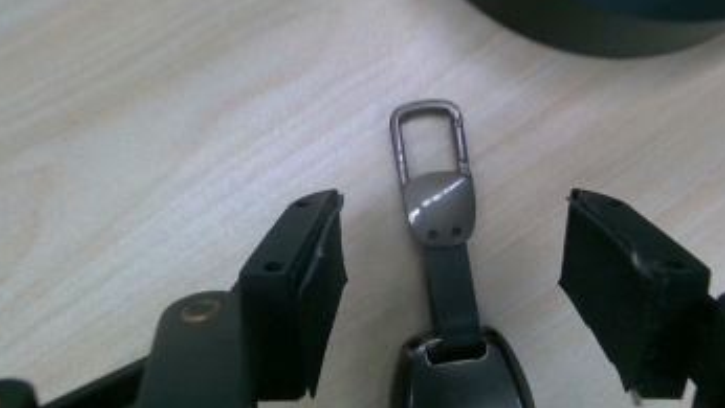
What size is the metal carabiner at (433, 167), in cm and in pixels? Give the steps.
Physical size ≈ 4.3 cm
Endpoints: (422, 100), (446, 245)
Apparent size = √((446 - 422)² + (245 - 100)²) = 147 px
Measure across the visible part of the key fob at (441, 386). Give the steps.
Physical size ≈ 3.5 cm
Endpoints: (392, 386), (526, 386)
Apparent size = 526 - 392 = 134 px
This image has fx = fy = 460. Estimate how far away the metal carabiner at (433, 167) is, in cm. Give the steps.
Depth = focal length · physical size / apparent size = 460 · 4.3 / 147 = 13.5 cm
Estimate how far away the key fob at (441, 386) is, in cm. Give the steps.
Depth = focal length · physical size / apparent size = 460 · 3.5 / 134 = 12.0 cm
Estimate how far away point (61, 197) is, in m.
0.13
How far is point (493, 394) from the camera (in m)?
0.12
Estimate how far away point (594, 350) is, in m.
0.14
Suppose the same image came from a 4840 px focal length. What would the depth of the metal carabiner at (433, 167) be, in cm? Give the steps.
Depth = focal length · physical size / apparent size = 4840 · 4.3 / 147 = 141.6 cm
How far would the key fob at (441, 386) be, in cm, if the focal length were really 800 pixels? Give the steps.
Depth = focal length · physical size / apparent size = 800 · 3.5 / 134 = 20.9 cm
